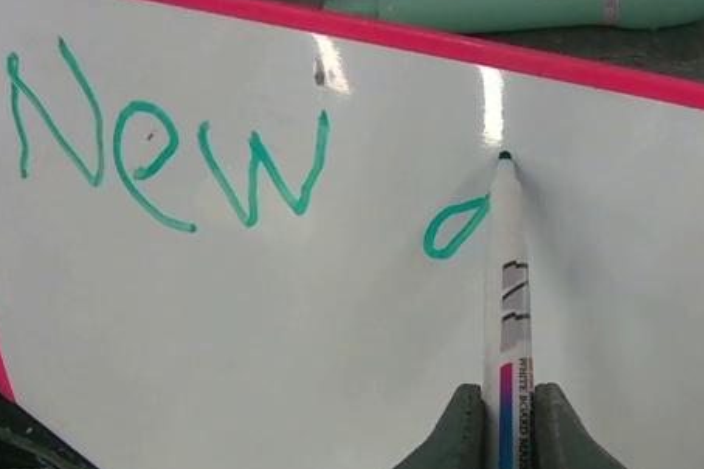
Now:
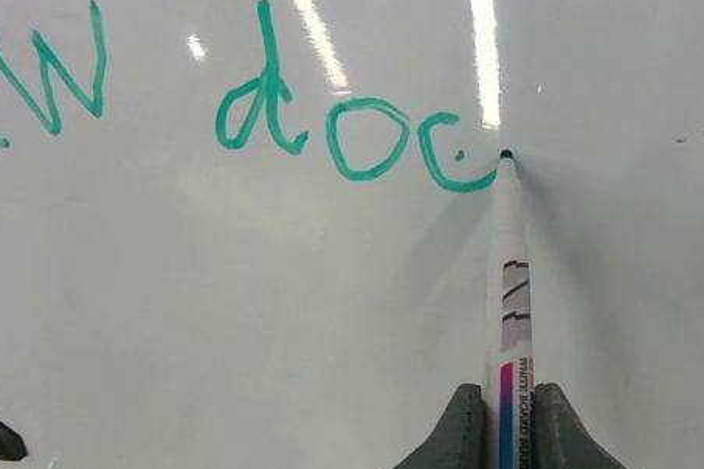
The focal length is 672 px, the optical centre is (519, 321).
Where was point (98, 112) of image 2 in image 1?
[302, 212]
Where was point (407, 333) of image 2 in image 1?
hidden
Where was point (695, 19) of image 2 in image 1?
out of view
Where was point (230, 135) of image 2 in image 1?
[439, 248]
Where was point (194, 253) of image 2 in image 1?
[371, 349]
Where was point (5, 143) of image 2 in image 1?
[193, 229]
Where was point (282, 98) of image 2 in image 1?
hidden
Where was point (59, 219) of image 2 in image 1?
[232, 303]
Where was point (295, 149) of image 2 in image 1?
hidden
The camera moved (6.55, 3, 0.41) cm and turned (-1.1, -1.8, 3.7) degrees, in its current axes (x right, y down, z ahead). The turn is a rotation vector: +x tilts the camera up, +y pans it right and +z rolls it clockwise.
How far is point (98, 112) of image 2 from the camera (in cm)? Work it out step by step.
In image 1: (302, 212)
Lens distortion: small
Corrected for the turn = (302, 212) rotated by (1.1, 1.8, -3.7) degrees = (318, 213)
Shift in x = 318 - 98 = 220 px
Pixels from centre = 318 - 519 = -201 px
Depth = (focal length × move right - pixels from centre × move ahead) / shift = (672 × 6.55 - (-201) × 0.41) / 220 = (4401.6 - (-82.41)) / 220 = 4484.01 / 220 = 20.4 cm
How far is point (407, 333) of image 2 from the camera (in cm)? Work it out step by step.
In image 1: hidden, so can't triangulate
Depth ≈ 21.6 cm
